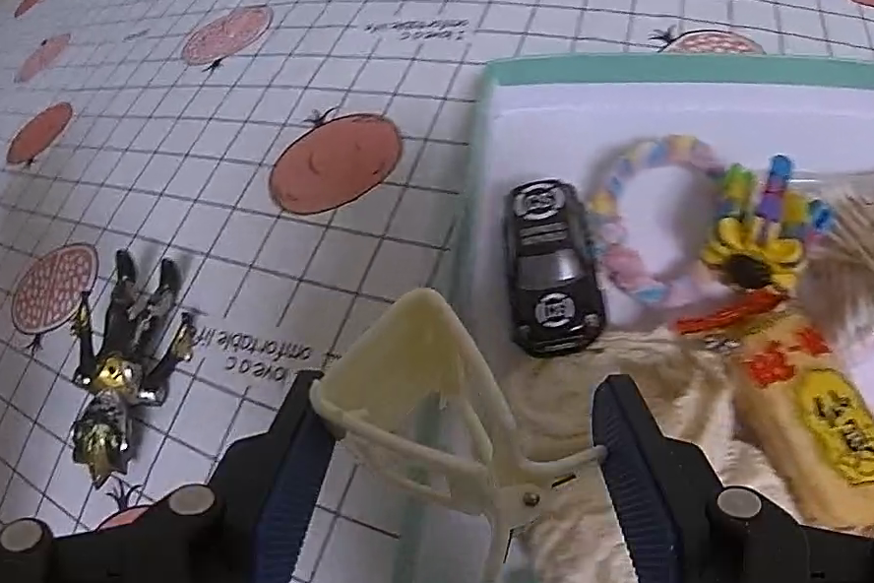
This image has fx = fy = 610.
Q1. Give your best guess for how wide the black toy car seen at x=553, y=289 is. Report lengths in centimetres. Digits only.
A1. 3.0

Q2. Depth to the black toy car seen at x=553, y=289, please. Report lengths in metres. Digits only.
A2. 0.200

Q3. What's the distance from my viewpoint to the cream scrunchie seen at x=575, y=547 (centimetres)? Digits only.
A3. 14.0

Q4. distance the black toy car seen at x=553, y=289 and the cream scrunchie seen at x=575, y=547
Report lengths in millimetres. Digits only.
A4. 86

